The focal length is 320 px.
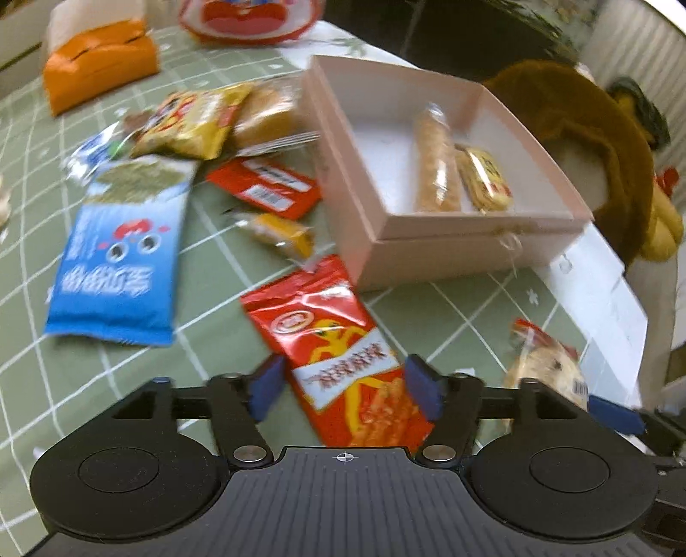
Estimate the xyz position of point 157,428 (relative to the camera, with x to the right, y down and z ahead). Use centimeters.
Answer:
(-4.4, 3.5, 6.2)

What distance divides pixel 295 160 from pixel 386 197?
0.080m

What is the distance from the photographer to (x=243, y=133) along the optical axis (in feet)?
0.675

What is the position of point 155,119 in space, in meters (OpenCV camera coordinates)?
(-0.164, -0.143, 0.220)

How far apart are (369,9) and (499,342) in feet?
7.753

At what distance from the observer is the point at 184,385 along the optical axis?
149 mm

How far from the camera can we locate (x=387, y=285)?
7.83 inches

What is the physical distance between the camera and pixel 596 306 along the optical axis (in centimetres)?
24.7

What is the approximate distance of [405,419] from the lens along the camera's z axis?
0.153m

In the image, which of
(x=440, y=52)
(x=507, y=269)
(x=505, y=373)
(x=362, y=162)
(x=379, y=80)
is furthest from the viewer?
(x=440, y=52)

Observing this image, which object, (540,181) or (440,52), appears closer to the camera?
(540,181)

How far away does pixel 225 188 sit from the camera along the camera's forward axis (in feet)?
0.660

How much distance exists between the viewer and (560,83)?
1.544ft

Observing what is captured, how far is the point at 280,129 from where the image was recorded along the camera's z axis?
0.216 m

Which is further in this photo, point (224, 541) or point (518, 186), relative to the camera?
point (518, 186)

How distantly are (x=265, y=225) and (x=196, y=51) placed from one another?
0.369m

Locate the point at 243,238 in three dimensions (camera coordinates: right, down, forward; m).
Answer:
(-0.065, -0.029, 0.201)

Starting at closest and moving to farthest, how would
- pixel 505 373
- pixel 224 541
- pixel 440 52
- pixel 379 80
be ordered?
pixel 224 541
pixel 505 373
pixel 379 80
pixel 440 52

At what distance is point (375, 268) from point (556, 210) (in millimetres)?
189

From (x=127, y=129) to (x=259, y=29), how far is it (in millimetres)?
258

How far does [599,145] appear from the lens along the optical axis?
1.413 feet

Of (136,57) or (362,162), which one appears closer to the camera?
(362,162)

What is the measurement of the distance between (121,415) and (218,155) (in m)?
0.213
